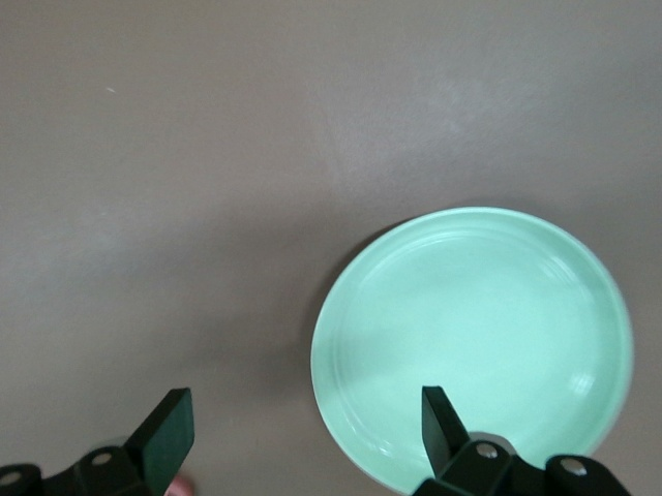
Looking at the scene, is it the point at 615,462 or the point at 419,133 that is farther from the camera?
the point at 615,462

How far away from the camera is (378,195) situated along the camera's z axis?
10.30 inches

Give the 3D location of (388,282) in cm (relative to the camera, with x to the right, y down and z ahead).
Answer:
(3.6, 2.2, 26.5)

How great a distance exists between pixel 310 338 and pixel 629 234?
22.2 cm

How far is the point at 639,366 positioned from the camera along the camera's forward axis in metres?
0.272

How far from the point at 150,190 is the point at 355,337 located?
169mm

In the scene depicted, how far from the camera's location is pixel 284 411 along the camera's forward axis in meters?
0.287

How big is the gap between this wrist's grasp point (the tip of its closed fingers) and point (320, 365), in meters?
0.093

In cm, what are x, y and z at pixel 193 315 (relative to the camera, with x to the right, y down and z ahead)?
(-9.8, 4.6, 28.0)

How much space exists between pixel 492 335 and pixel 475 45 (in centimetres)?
18.6

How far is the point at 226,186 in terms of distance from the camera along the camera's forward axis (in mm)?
265

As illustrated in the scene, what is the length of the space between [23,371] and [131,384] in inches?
3.26

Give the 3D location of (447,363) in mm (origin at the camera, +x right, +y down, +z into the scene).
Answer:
(78, 78, 273)

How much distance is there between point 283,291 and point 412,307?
8.7 centimetres

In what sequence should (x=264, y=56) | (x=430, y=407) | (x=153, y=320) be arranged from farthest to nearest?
(x=153, y=320) → (x=264, y=56) → (x=430, y=407)

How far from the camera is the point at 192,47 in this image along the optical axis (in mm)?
253

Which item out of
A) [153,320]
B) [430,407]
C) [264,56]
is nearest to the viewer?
[430,407]

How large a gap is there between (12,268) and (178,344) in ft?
0.424

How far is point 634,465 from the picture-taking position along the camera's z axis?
284 mm

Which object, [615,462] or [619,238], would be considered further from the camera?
[615,462]

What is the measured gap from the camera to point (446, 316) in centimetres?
26.8

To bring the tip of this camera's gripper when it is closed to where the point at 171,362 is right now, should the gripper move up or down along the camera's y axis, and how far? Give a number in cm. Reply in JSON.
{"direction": "down", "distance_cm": 2.1}

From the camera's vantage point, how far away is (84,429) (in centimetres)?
29.7

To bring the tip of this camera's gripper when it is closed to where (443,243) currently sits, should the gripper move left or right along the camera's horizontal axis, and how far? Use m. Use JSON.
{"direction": "right", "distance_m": 0.082}

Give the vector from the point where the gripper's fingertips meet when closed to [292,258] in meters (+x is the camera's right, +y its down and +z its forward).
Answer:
(-0.017, -0.054, 0.107)

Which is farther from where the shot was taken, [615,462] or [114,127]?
[615,462]

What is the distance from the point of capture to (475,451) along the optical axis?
0.342ft
